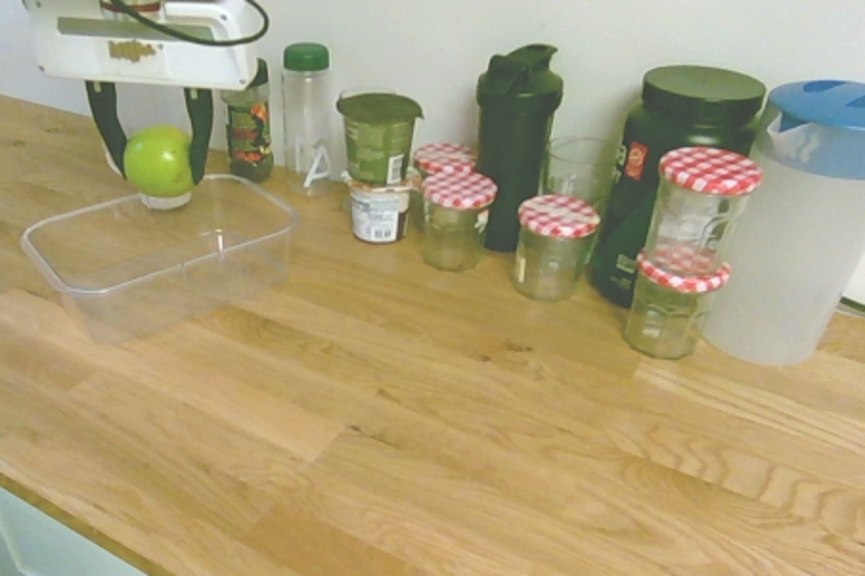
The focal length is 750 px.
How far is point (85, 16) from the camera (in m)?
0.65
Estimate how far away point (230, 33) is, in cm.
63.3
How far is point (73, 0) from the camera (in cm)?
64.0
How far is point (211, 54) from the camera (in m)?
0.65
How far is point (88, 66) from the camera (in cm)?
67.5
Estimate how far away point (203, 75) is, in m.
0.67
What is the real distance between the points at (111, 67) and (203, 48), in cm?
9.0
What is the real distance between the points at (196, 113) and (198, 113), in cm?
0.2
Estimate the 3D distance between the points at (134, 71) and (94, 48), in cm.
3.8
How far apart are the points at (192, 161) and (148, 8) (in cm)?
14.1
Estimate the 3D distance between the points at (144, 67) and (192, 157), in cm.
9.1
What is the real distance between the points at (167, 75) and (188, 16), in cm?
5.7
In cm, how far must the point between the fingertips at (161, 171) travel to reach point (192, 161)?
4.3
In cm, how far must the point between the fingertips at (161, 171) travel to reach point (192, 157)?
4.5
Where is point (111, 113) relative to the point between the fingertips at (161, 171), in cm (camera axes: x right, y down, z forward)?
-3.7, -4.2, -4.3
